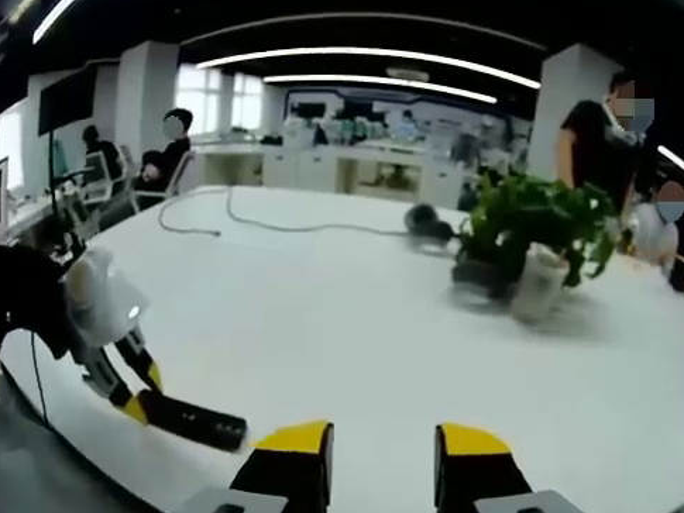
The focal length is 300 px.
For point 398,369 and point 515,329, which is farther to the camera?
point 515,329

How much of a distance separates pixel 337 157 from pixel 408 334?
2436 mm

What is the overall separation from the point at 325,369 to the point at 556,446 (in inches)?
12.21

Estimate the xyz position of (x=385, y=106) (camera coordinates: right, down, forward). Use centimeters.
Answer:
(59.8, -230.2, 410.3)

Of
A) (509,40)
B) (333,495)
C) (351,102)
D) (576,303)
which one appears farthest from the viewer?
(351,102)

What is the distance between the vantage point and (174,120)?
194.9 cm

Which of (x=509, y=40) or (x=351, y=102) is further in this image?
(x=351, y=102)

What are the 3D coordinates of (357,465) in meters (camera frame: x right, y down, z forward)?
(0.009, 0.202, 0.238)

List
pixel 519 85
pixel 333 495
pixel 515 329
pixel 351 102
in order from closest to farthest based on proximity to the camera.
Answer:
pixel 333 495 < pixel 515 329 < pixel 519 85 < pixel 351 102

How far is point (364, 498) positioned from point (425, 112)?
447.2cm

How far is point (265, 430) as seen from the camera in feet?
0.88

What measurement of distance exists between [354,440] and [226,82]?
5.16 meters

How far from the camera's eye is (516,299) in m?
0.48

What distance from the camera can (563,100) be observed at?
205.5cm

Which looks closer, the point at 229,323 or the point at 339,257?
the point at 229,323

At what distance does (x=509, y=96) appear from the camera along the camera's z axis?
344.4 centimetres

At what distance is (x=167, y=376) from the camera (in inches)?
12.48

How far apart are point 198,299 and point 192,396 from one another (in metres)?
0.22

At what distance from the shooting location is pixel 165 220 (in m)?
0.85

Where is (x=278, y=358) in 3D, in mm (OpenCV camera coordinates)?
(-86, 133, 372)

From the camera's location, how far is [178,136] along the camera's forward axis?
2.00 meters

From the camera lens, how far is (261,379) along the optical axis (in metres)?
0.34

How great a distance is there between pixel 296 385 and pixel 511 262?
0.43 m
